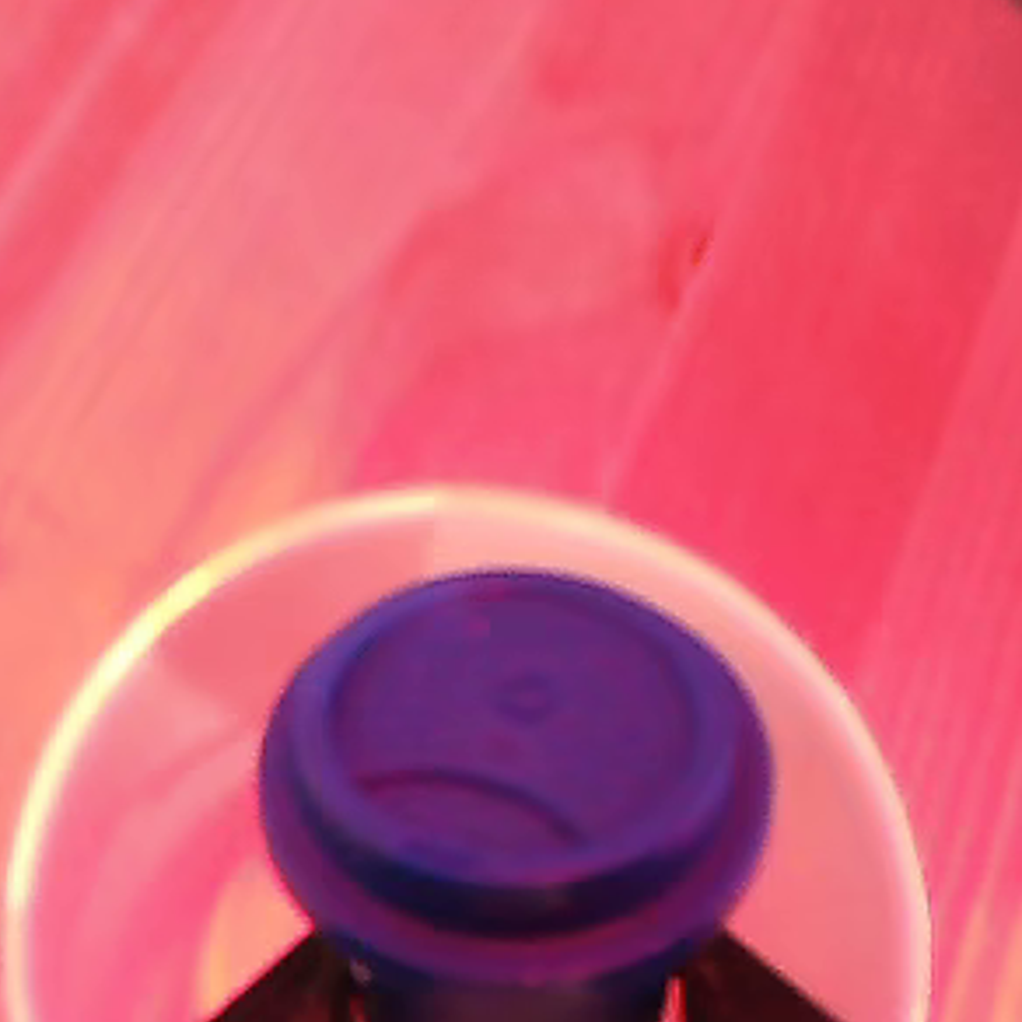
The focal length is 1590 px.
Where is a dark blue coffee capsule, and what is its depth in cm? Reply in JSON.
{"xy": [516, 775], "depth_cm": 9.6}
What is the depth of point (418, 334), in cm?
25.1
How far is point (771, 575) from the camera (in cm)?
23.9
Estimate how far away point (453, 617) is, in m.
0.105
